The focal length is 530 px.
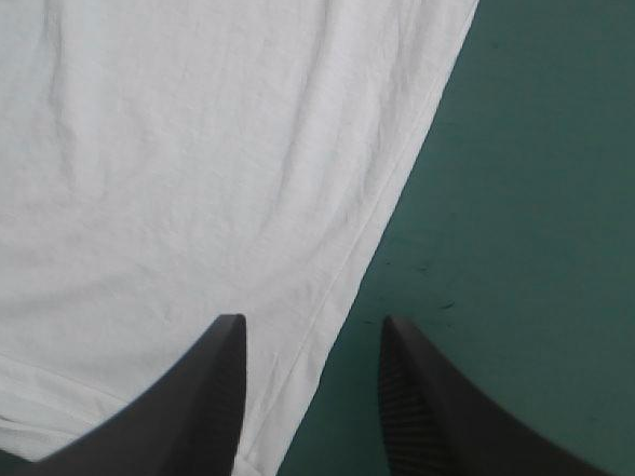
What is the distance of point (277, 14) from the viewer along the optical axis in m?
0.318

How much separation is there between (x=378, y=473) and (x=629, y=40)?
0.911 feet

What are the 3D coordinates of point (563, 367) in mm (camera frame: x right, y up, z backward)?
(126, -67, -284)

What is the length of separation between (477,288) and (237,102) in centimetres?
17.3

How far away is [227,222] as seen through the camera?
30.7 centimetres

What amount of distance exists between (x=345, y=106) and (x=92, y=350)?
0.199m

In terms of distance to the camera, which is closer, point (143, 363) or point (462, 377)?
point (462, 377)

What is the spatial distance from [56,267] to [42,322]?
0.105 feet

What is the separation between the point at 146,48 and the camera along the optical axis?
327mm

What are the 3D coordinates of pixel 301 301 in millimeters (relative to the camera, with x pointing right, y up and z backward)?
(-9, -35, -295)

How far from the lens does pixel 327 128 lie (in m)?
0.303

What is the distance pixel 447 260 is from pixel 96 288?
20.0cm

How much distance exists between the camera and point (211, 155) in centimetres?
31.3

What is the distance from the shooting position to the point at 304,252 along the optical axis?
0.298m

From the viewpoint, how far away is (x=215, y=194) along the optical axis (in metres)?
0.310

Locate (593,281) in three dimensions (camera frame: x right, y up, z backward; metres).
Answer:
(0.146, -0.023, -0.289)

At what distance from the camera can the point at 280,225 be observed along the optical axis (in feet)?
0.990

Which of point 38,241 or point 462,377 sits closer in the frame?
point 462,377

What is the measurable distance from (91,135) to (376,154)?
174mm

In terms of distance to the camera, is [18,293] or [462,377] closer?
[462,377]

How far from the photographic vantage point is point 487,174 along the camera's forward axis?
30.2cm
